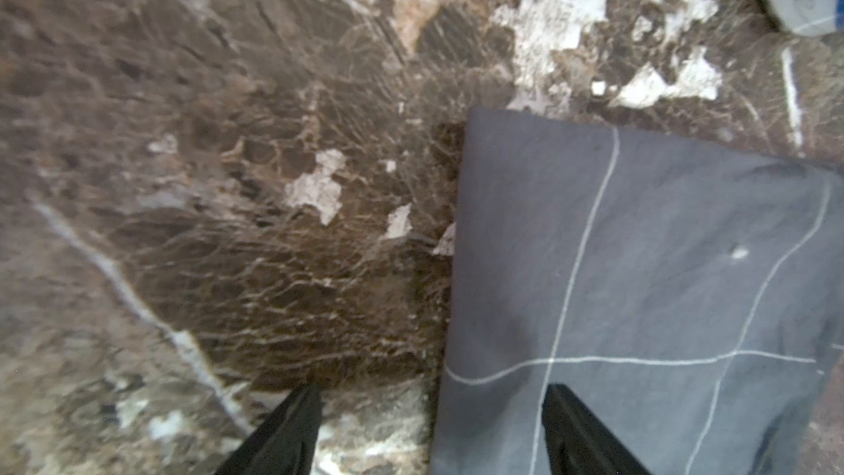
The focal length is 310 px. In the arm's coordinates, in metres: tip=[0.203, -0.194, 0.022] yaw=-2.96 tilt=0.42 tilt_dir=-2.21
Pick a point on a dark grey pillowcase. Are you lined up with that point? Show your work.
Dark grey pillowcase: at (695, 259)
Spot straight below the gripper: (422, 377)
Offset right in the picture ≈ 0.106 m
Offset up in the picture ≈ 0.031 m
Picture right, in the arm's axes = (cos(yaw), sin(yaw)) = (cos(-2.96), sin(-2.96)) = (-0.984, -0.181)
Picture up, in the arm's axes = (-sin(yaw), cos(yaw)) = (0.181, -0.984)
Move = offset right · picture right + offset up · picture up = 0.106 · (-0.984, -0.181) + 0.031 · (0.181, -0.984) = (-0.099, -0.050) m
Goal = tip + move = (0.203, -0.194) + (-0.099, -0.050) = (0.104, -0.244) m
Length of the move = √((-0.099)² + (-0.050)²) = 0.111 m
Lined up (within 0.02 m)? 0.111 ≥ 0.02, so no
